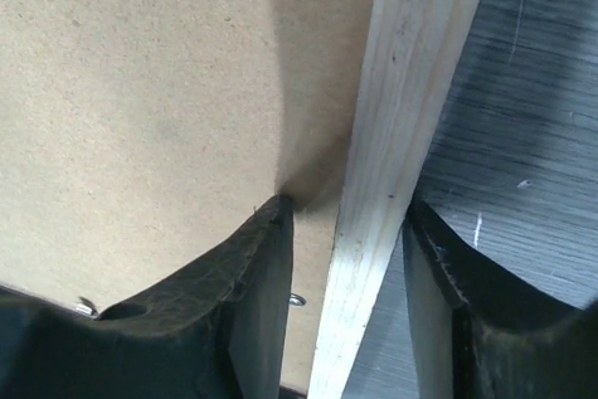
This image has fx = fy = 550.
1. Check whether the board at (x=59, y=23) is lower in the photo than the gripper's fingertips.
Nope
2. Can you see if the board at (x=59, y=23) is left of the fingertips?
Yep
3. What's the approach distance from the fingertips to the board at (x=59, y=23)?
1.7 centimetres
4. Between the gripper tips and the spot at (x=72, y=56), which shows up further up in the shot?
The spot at (x=72, y=56)
